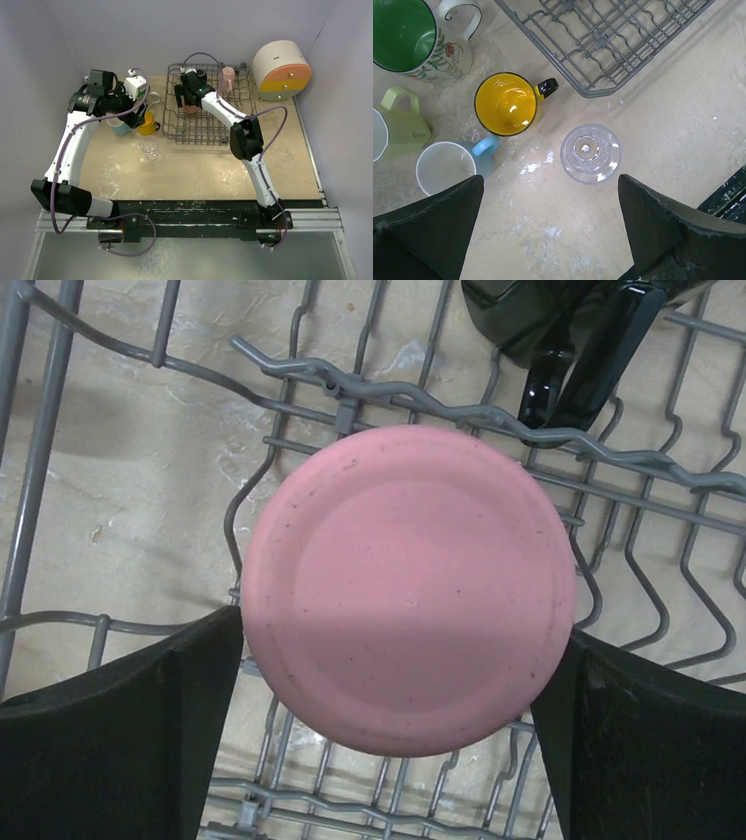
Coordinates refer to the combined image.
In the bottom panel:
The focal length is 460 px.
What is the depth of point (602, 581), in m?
0.222
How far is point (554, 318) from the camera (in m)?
0.158
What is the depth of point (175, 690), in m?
0.101
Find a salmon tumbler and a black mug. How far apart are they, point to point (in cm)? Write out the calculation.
Salmon tumbler: at (408, 590), depth ~ 9.7 cm
Black mug: at (560, 332), depth ~ 16.2 cm
Difference in the image plane ~ 10.6 cm
Depth difference = 16.2 - 9.7 = 6.5 cm
Straight-line distance = sqrt(difference in the image plane**2 + depth difference**2) = sqrt(10.6**2 + 6.5**2) = 12.4 cm
